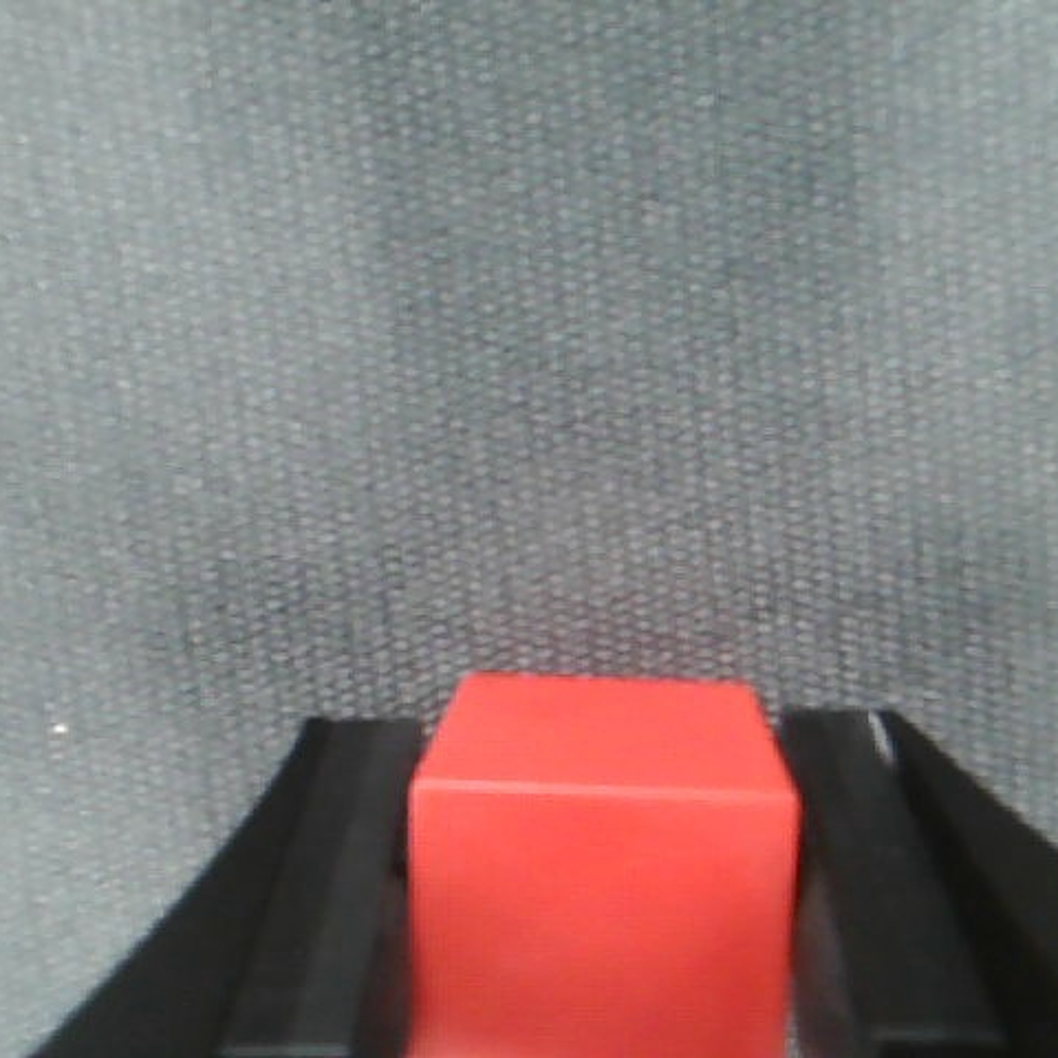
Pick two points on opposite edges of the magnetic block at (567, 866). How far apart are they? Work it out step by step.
True size ≈ 3.4 cm
Edge pixels: (411, 866), (794, 866)
Size in the image = 794 − 411 = 383 px
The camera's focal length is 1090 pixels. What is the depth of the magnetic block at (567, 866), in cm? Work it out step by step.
Depth = focal length × true size ÷ size in the image = 1090 × 3.4 ÷ 383 = 9.7 cm
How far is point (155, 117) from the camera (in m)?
0.125
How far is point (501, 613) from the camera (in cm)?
13.2
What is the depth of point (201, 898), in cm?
8.6
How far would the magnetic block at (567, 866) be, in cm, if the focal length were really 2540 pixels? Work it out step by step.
Depth = focal length × true size ÷ size in the image = 2540 × 3.4 ÷ 383 = 22.5 cm
